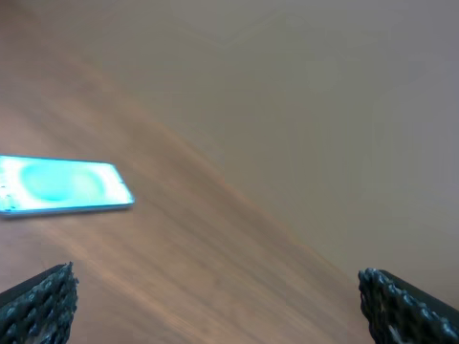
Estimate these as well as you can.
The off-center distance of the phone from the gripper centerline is 7.1 inches to the left.
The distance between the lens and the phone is 11.5 inches.
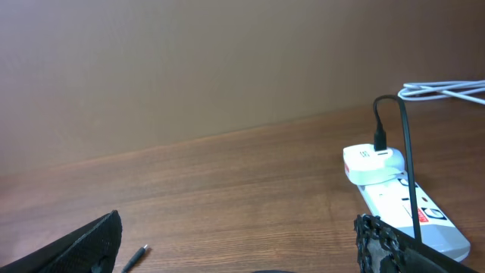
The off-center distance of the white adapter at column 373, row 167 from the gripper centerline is 6.6 inches to the right.
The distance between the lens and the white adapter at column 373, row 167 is 12.3 inches.
